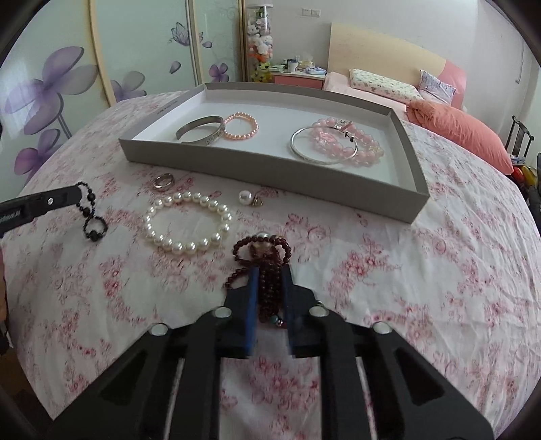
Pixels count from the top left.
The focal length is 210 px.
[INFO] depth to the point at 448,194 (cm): 18.0
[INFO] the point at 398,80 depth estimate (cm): 137.4
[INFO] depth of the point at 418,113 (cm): 92.6
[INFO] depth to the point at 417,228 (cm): 15.0
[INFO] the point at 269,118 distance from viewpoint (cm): 26.4
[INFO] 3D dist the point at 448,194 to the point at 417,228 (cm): 9.7
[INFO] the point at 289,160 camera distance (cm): 14.7
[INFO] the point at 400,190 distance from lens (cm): 13.1
